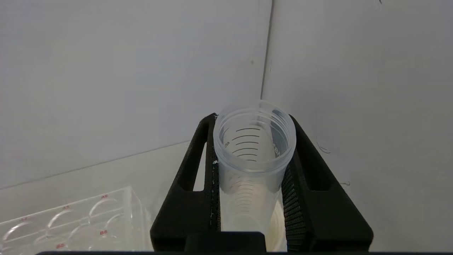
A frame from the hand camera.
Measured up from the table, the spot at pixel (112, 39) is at 0.18 m.
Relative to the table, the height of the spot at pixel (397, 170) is 0.15 m.
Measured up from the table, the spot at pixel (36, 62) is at 0.17 m.
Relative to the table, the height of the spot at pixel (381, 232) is 0.09 m.
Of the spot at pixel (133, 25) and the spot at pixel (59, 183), the spot at pixel (133, 25) is higher.
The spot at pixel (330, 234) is 0.21 m above the table.
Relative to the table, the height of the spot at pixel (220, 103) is 0.06 m.
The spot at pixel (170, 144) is 0.00 m above the table.
